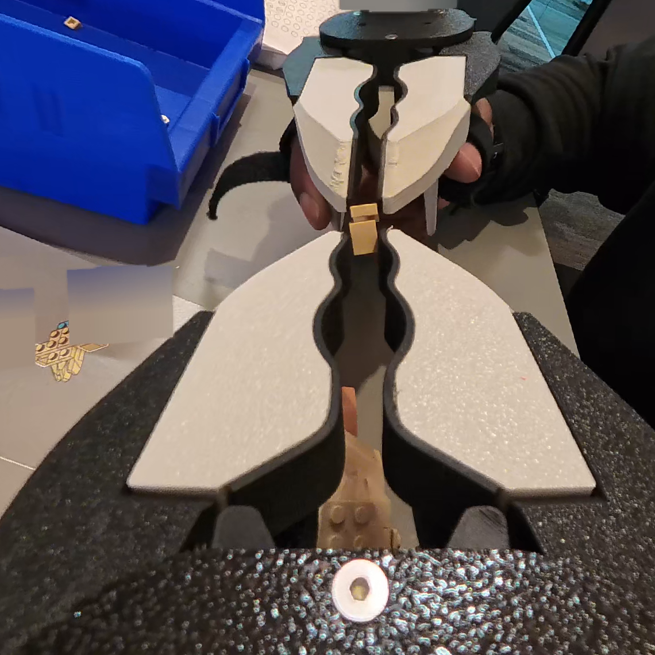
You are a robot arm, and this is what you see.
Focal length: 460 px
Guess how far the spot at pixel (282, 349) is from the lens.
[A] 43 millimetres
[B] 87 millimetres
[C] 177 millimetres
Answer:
B
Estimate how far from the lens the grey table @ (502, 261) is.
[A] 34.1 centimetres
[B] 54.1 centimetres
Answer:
A
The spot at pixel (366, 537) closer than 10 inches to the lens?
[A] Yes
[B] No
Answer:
A
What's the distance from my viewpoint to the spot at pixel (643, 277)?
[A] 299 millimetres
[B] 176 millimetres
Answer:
A
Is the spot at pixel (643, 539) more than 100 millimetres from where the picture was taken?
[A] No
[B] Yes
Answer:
A
